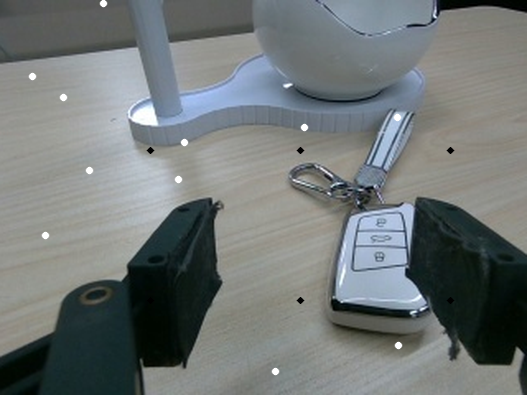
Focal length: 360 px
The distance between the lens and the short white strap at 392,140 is 21.9 cm.
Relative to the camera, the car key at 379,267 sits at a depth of 14.3 cm.
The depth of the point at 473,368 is 12.4 cm.
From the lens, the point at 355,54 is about 22.1 cm away.
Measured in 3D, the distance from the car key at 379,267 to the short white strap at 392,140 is 10.5 cm.
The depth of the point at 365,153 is 23.6 cm.
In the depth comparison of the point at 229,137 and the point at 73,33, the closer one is the point at 229,137.
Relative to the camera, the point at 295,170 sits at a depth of 22.0 cm.
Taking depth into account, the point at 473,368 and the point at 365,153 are 14.5 cm apart.
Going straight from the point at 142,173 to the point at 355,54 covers 15.3 cm.
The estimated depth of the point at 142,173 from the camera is 23.0 cm.
